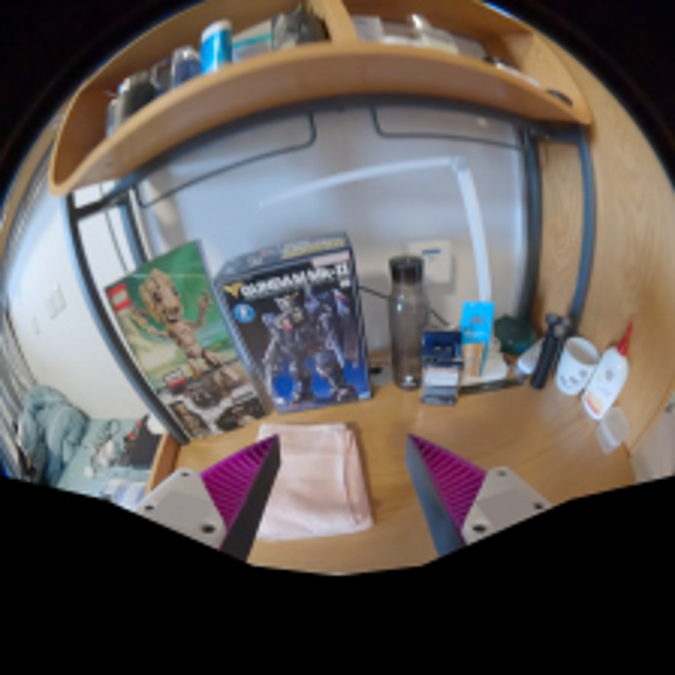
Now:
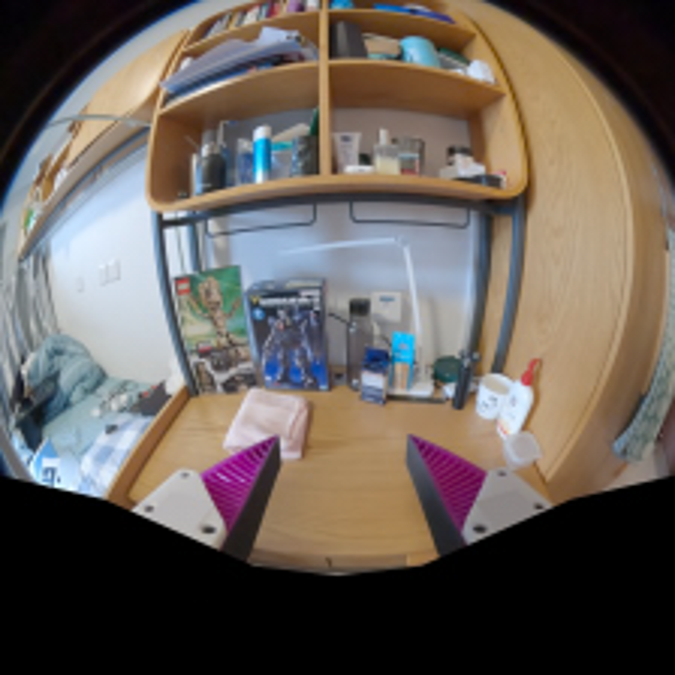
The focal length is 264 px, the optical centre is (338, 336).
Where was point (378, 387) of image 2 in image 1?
[449, 384]
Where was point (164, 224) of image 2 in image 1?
[79, 213]
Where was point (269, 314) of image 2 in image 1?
[263, 310]
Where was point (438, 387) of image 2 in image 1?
[510, 363]
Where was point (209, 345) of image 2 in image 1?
[181, 375]
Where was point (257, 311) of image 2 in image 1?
[242, 309]
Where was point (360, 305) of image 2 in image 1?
[406, 269]
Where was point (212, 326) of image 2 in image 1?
[177, 347]
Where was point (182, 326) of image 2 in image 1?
[135, 358]
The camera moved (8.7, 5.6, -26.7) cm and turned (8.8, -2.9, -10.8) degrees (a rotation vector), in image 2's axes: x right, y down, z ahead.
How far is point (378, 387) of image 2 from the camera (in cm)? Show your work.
Match in image 1: (449, 384)
Lens distortion: too large to triangulate
Estimated depth: about 66.2 cm
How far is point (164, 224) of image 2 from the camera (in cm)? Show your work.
Match in image 1: (79, 213)
Lens distortion: too large to triangulate
Estimated depth: about 53.5 cm
